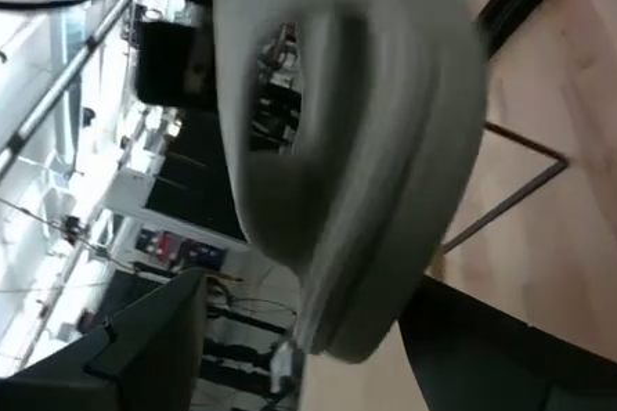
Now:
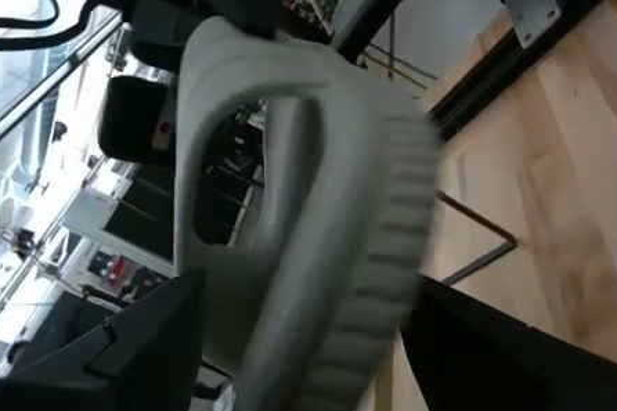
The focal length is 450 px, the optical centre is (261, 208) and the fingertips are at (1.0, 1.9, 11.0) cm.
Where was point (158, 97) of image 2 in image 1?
[185, 41]
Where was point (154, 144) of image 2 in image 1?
[187, 88]
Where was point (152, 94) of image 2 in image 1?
[179, 38]
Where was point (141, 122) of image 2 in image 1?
[172, 67]
